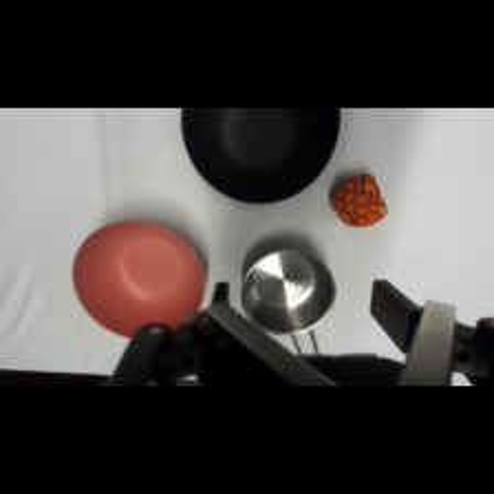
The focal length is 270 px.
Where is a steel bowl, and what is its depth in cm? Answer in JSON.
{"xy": [287, 292], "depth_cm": 41.7}
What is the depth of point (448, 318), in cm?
9.7
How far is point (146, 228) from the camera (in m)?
0.366
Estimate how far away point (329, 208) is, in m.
0.381
